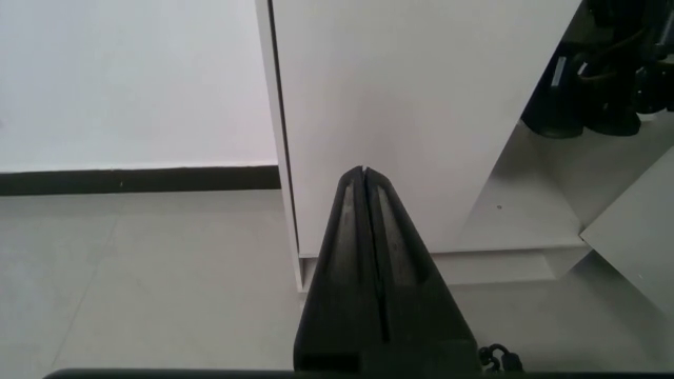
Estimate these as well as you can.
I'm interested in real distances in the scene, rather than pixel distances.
The Euclidean distance from pixel <130, 134> to pixel <580, 66> measures 64.0 centimeters.
The range from the camera to pixel <130, 134> is 57.1 centimeters.
Taking depth into account, pixel <500, 206> and pixel <180, 192> are 58.3 centimeters apart.
Measured in 3D, the distance from pixel <617, 225> to pixel <563, 353> is 22.8 centimeters.
Pixel <563, 353> has a depth from the camera of 53.6 centimeters.
Relative to the camera, pixel <580, 66> sits at a depth of 34.2 centimeters.
The camera is separated from pixel <180, 192> by 67.0 centimeters.
Along the camera's viewing axis, pixel <619, 214> is 44.7 centimeters out.
